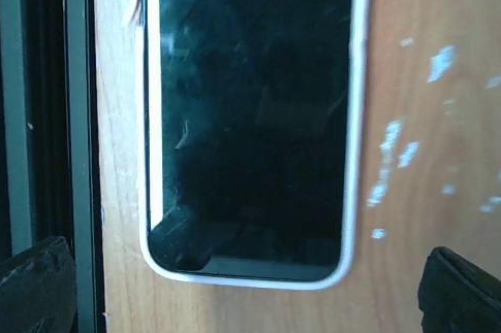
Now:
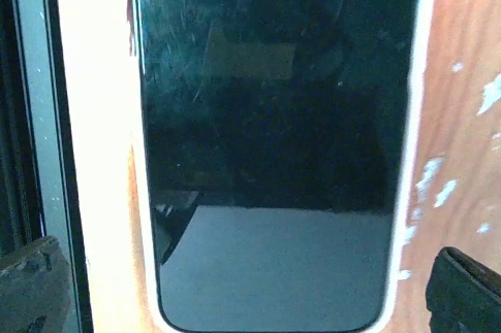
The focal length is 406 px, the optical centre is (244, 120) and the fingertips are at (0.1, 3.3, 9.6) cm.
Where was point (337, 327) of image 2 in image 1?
[303, 275]
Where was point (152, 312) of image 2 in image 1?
[142, 254]
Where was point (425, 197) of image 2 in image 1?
[390, 157]
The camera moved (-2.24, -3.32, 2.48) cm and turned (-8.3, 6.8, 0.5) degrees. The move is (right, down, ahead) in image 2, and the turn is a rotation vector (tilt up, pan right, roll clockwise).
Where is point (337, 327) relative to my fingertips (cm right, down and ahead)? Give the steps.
Match in image 1: (303, 275)
Lens distortion: small
With the camera's turn undone = (303, 275) rotated by (8.3, -6.8, -0.5) degrees = (254, 209)
Shift in y = 209 - 327 = -118 px
Pixels from centre = 209 - 120 = 89 px
Depth = (focal length · move down - pixels from centre · move ahead) / shift = (406 · (-3.32) - 89 · 2.48) / (-118) = (-1347.92 - 220.72) / (-118) = -1568.64 / (-118) = 13.3 cm
Right of the camera = (x - centre x) · depth / focal length = (337 - 244) · 13.3 / 406 = 3.0 cm
Down from the camera = (y - centre y) · depth / focal length = (327 - 120) · 13.3 / 406 = 6.8 cm
From the fingertips = (right, down, depth) - fingertips = (3.0, 6.8, 13.3) - (0.1, 3.3, 9.6) = (2.9, 3.5, 3.7) cm
Between the fingers? no
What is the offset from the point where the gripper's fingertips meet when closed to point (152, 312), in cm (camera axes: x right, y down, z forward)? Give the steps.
Match in image 1: (142, 254)
Lens distortion: small
With the camera's turn undone = (142, 254) rotated by (8.3, -6.8, -0.5) degrees = (95, 196)
Shift in y = 196 - 312 = -116 px
Pixels from centre = 196 - 120 = 76 px
Depth = (focal length · move down - pixels from centre · move ahead) / shift = (406 · (-3.32) - 76 · 2.48) / (-116) = (-1347.92 - 188.48) / (-116) = -1536.4 / (-116) = 13.2 cm
Right of the camera = (x - centre x) · depth / focal length = (152 - 244) · 13.2 / 406 = -3.0 cm
Down from the camera = (y - centre y) · depth / focal length = (312 - 120) · 13.2 / 406 = 6.2 cm
From the fingertips = (right, down, depth) - fingertips = (-3.0, 6.2, 13.2) - (0.1, 3.3, 9.6) = (-3.1, 2.9, 3.6) cm
Between the fingers? no
